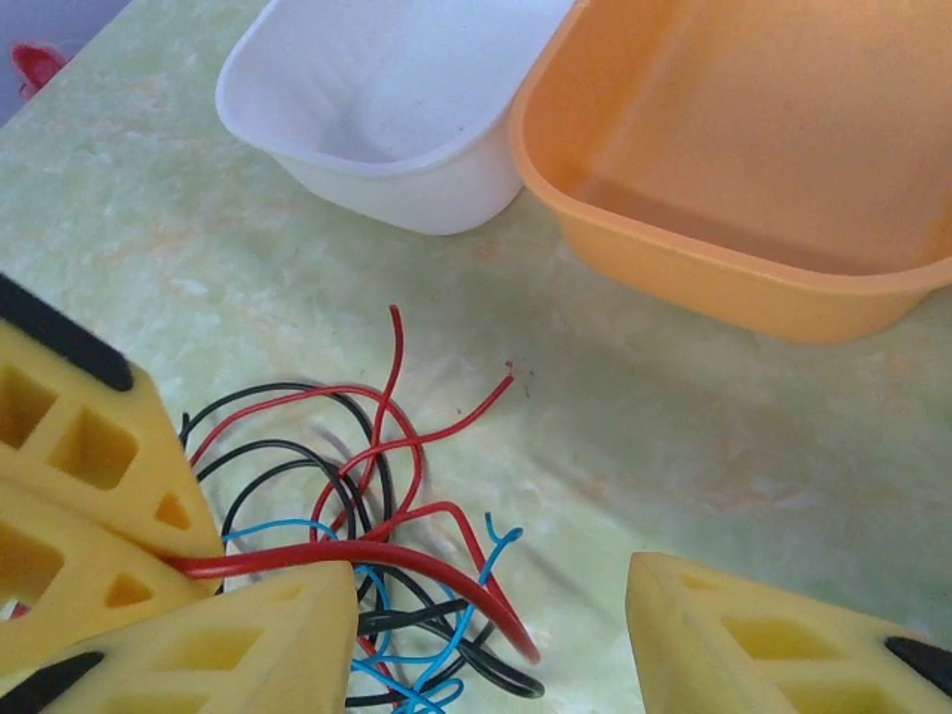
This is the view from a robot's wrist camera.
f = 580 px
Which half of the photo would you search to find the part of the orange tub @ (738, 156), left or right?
right

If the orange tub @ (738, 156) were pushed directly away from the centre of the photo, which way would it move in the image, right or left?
right

